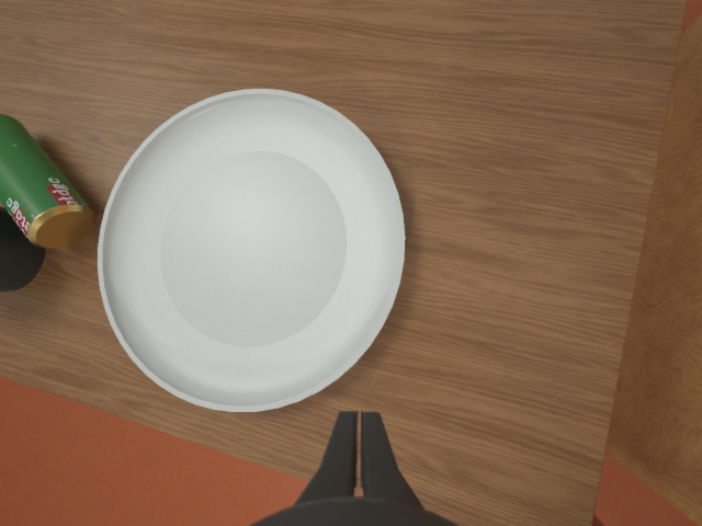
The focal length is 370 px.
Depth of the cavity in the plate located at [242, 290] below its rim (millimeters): 18 mm
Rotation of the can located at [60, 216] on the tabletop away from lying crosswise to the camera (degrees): 46 degrees
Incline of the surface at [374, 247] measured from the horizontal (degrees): 13 degrees
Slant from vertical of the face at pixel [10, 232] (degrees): 2 degrees
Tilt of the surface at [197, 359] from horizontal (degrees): 12 degrees
